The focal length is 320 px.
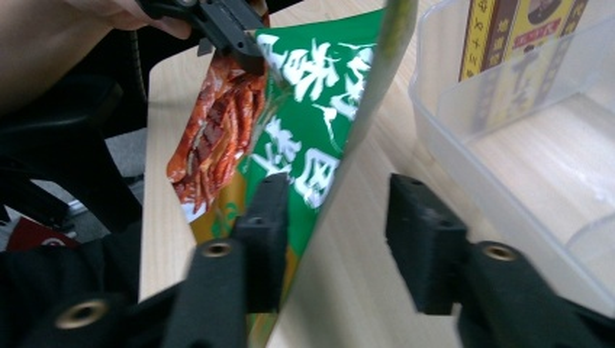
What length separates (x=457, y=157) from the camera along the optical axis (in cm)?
18.6

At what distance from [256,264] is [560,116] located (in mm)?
262

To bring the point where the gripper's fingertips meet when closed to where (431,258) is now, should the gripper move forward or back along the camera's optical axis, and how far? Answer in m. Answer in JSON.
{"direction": "back", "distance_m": 0.041}

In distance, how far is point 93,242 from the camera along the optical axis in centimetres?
36.2

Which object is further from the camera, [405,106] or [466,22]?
[405,106]

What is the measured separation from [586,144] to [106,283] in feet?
1.359

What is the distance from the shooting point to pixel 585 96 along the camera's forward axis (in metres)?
0.236

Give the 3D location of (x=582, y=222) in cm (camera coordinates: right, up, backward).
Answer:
(16.2, -2.9, -18.4)

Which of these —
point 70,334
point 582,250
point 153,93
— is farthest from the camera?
point 153,93

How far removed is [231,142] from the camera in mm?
196

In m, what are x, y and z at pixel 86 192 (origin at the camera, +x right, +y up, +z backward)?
(-0.300, -0.025, -0.425)

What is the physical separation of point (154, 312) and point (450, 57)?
228 millimetres

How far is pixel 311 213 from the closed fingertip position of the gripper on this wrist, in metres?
0.019

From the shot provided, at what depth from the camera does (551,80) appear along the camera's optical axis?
0.707ft

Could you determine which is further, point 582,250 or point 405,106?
point 405,106

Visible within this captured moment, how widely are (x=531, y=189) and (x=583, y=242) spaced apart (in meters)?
0.072

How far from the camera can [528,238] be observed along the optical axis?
0.160 metres

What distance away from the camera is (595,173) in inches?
7.85

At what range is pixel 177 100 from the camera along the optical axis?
14.91 inches

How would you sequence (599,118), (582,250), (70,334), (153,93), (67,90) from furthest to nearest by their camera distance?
(153,93)
(67,90)
(599,118)
(582,250)
(70,334)

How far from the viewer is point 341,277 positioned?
20.1cm

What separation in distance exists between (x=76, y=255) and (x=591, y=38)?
479 mm

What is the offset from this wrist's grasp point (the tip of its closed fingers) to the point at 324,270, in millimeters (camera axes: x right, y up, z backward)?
(2, -57, -94)

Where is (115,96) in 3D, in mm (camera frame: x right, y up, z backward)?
(-219, 89, -358)

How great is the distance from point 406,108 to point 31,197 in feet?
4.718

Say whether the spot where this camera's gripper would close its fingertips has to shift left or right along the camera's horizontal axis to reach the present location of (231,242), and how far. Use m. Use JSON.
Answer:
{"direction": "left", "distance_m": 0.026}
